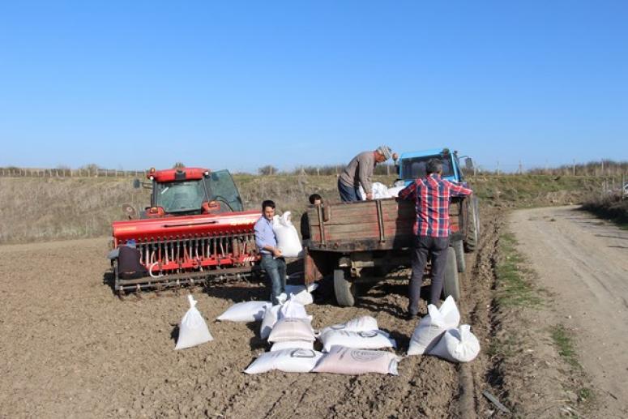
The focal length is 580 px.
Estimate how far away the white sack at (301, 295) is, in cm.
780.9
